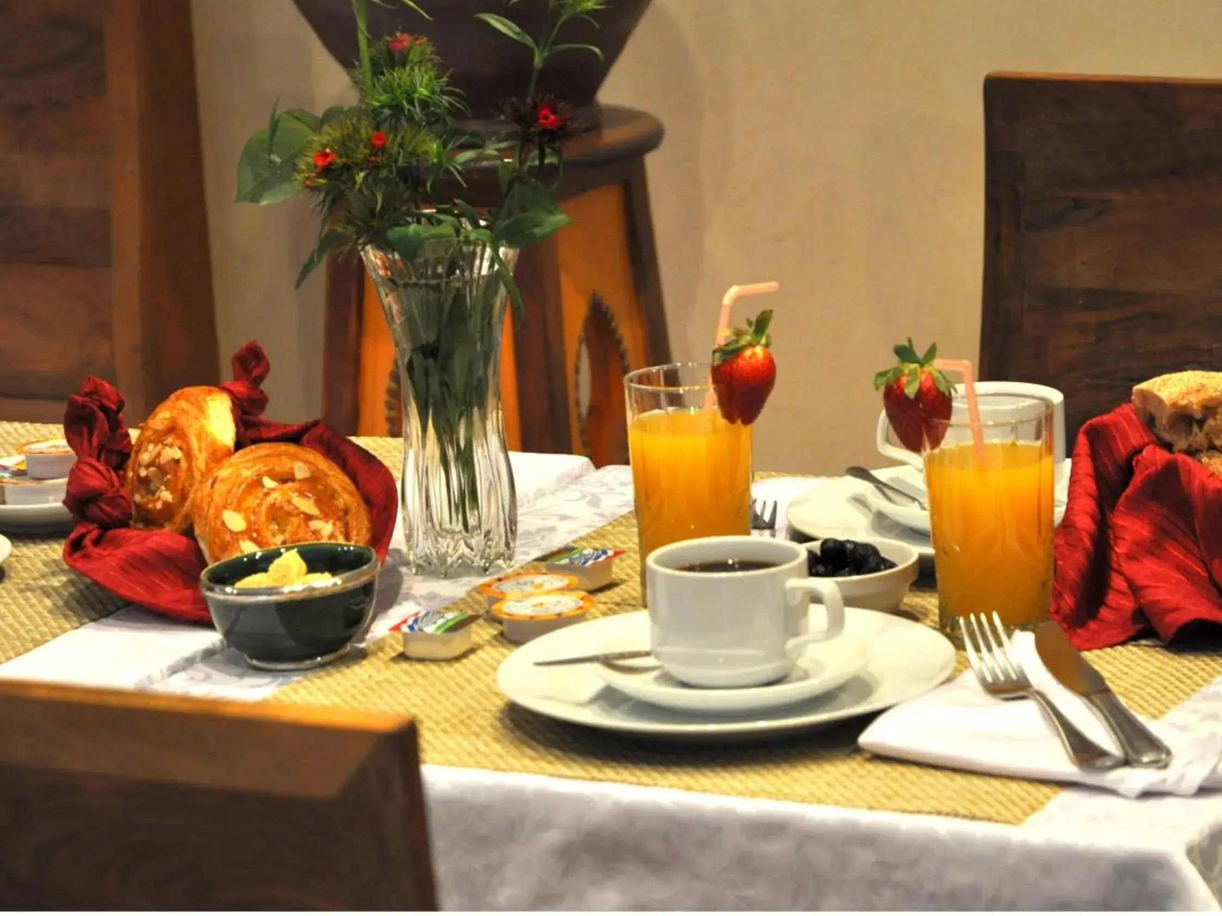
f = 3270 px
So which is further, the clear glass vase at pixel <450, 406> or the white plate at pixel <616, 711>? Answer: clear glass vase
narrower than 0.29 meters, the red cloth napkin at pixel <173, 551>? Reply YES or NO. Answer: YES
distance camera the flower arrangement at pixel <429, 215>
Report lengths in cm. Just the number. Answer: 195.7
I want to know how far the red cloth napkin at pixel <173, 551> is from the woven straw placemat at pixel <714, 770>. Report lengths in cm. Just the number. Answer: 43.2
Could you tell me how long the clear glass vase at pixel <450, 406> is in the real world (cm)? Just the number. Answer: 19.8
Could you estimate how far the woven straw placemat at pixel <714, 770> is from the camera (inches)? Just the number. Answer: 66.3
